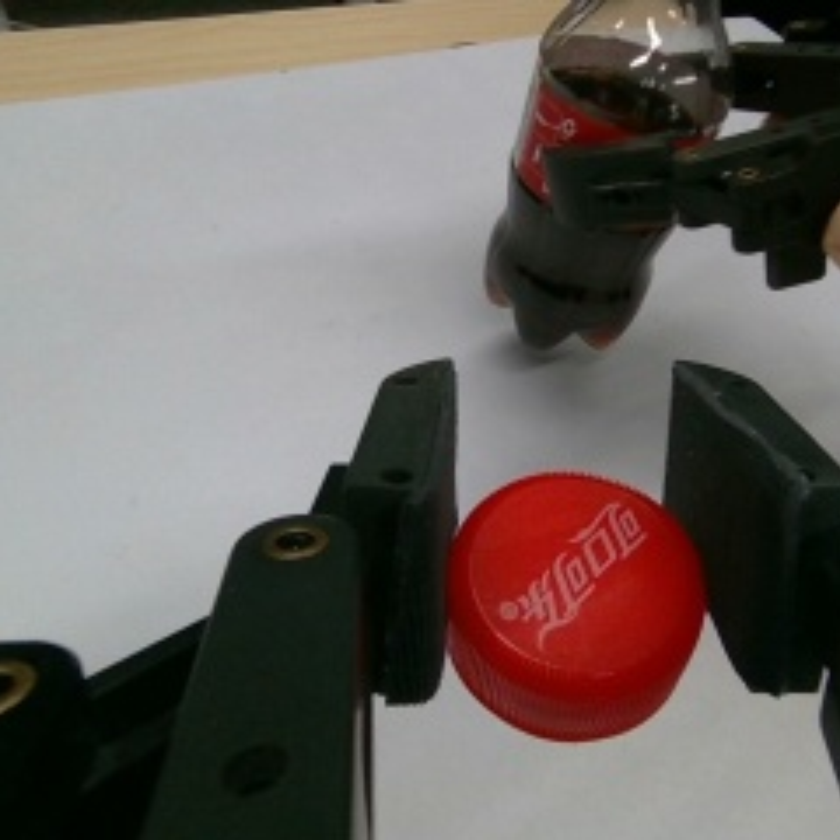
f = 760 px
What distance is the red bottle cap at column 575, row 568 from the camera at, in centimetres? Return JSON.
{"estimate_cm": 9.1}
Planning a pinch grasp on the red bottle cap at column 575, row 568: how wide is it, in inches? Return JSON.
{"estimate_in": 1.2}
